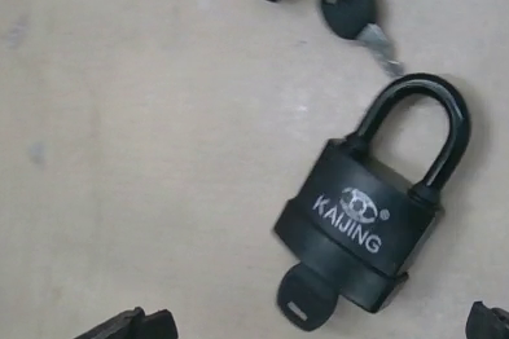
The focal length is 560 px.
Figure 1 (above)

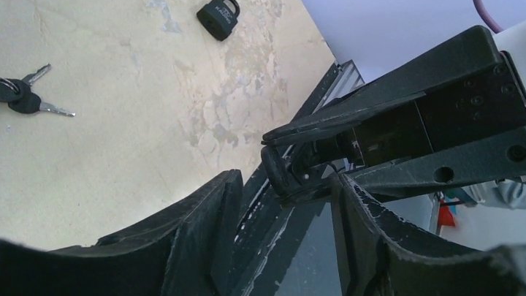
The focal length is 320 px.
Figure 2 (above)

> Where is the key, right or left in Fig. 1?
right
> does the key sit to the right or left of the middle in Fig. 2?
left
